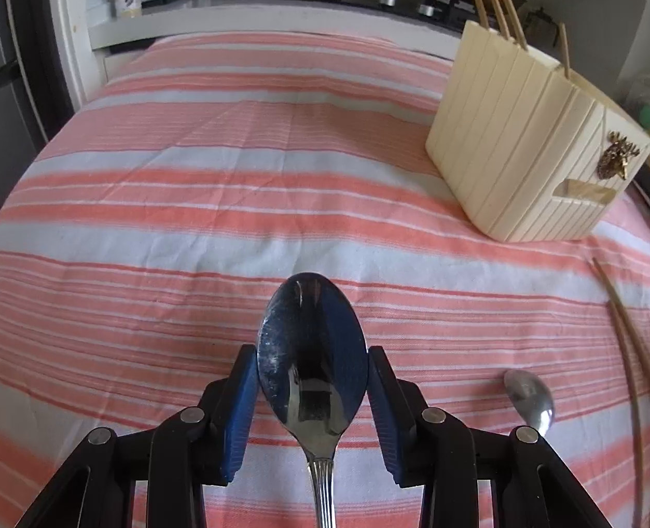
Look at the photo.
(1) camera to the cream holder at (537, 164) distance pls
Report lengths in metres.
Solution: 0.153 m
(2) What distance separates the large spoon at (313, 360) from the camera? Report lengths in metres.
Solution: 0.101 m
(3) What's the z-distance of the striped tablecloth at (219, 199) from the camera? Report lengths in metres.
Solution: 0.188 m
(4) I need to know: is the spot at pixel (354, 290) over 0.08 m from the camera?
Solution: yes
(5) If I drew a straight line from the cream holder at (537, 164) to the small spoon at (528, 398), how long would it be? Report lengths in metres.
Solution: 0.131 m
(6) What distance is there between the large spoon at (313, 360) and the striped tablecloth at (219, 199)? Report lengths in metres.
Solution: 0.128 m
